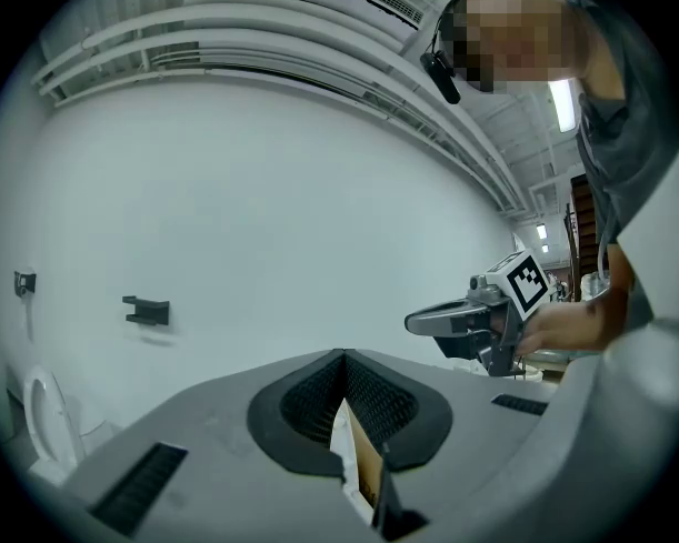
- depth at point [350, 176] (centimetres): 87.5
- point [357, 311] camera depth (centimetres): 79.9
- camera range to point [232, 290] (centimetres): 58.0
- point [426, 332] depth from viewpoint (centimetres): 22.6
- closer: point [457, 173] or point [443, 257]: point [443, 257]
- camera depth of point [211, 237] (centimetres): 56.0
